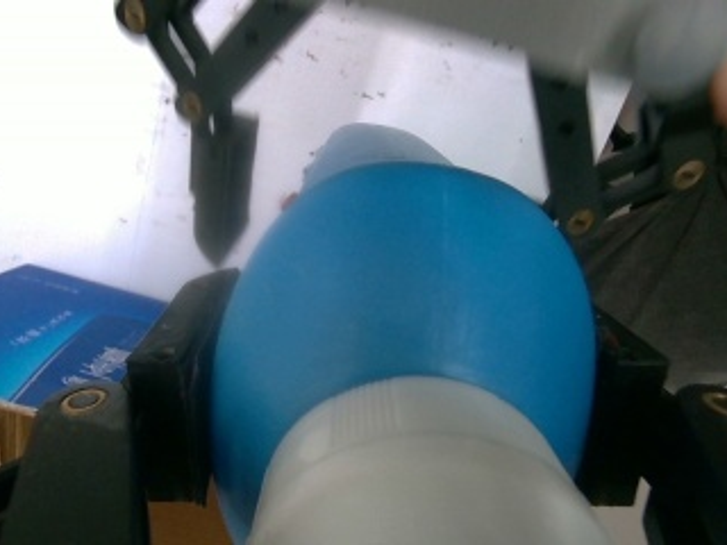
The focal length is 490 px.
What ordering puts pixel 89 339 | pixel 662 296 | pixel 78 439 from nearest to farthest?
pixel 78 439 < pixel 89 339 < pixel 662 296

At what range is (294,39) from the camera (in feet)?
1.057

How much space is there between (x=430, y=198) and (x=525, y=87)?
0.980 ft

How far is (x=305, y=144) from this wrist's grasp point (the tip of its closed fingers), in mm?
251

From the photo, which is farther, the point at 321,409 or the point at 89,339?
the point at 89,339

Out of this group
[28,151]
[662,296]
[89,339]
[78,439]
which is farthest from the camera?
[662,296]

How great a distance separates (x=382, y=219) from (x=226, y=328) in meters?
0.031

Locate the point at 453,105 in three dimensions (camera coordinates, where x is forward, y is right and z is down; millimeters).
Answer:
(336, 59, -112)

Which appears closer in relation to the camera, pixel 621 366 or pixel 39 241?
pixel 621 366

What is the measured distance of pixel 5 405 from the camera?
0.216 meters

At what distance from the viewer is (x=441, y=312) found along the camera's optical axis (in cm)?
6.8

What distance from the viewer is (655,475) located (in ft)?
0.241

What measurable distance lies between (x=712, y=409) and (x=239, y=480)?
66 mm

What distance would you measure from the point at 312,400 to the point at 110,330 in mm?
289

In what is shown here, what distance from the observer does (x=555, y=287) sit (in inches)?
3.01

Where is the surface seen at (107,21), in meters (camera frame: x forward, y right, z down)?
(0.317, -0.172, -0.169)

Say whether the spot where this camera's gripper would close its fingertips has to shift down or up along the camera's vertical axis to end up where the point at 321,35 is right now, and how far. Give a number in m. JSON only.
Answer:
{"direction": "up", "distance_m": 0.164}

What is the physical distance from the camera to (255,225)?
35.7cm

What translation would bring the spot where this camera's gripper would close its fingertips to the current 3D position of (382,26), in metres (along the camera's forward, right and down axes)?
(0.207, 0.012, -0.167)

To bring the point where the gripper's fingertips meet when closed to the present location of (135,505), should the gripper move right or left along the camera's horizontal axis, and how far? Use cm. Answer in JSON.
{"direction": "left", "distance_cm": 2.4}

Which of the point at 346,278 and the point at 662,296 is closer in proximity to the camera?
the point at 346,278

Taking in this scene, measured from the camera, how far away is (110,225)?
0.357 meters

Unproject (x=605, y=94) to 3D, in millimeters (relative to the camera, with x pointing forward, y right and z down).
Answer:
(336, 158, -117)

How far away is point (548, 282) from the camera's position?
0.249 ft

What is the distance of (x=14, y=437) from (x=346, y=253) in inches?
9.81

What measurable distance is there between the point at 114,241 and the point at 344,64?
0.213 meters

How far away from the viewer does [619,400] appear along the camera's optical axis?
0.251 feet
